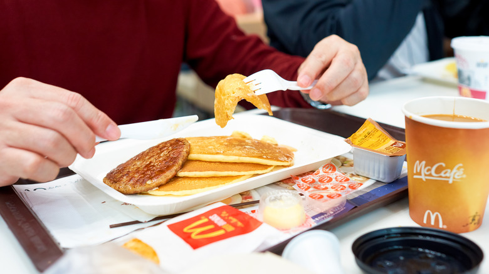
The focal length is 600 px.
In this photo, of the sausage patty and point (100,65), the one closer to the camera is the sausage patty.
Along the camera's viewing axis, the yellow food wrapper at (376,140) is 605 mm out.
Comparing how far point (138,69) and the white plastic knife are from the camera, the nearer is the white plastic knife.
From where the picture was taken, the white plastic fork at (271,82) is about 641 mm away.
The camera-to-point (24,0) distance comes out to 744 mm.
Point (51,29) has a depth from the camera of 768 mm.
